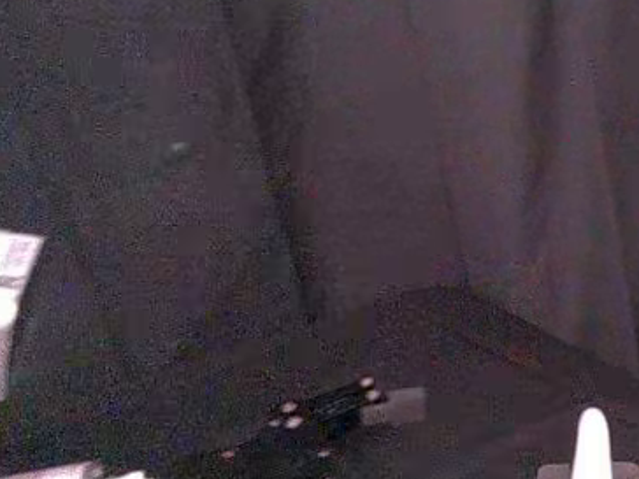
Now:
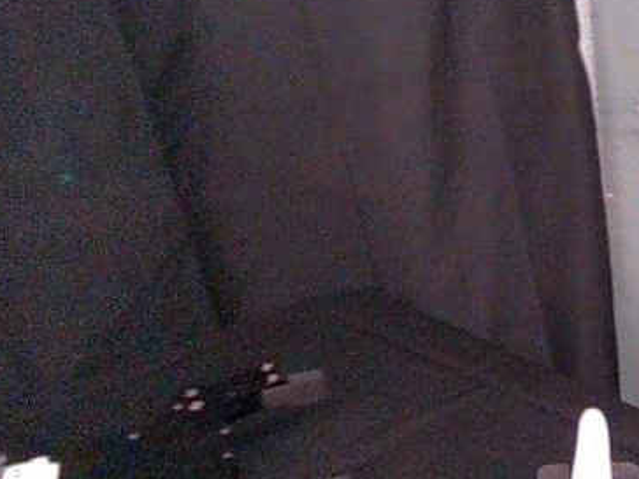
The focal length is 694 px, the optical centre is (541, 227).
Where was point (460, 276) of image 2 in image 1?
[550, 275]
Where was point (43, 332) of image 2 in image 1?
[140, 317]
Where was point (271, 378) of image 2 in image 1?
[370, 394]
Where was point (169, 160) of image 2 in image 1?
[264, 148]
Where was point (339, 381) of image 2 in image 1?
[429, 385]
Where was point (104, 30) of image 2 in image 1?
[206, 15]
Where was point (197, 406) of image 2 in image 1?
[295, 422]
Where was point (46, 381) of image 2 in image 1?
[142, 365]
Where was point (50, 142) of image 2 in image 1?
[151, 128]
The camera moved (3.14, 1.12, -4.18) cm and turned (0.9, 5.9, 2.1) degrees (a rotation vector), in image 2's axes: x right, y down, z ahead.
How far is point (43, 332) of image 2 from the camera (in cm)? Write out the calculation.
Match in image 1: (140, 317)
Lens distortion: too large to triangulate
Depth by eye ≈ 68.4 cm
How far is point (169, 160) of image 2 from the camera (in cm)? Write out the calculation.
Match in image 1: (264, 148)
Lens distortion: small
Corrected for the turn = (264, 148) rotated by (-0.9, -5.9, -2.1) degrees = (175, 167)
Shift in y = 167 - 160 = 7 px, too small to triangulate
Depth by eye ≈ 72.0 cm
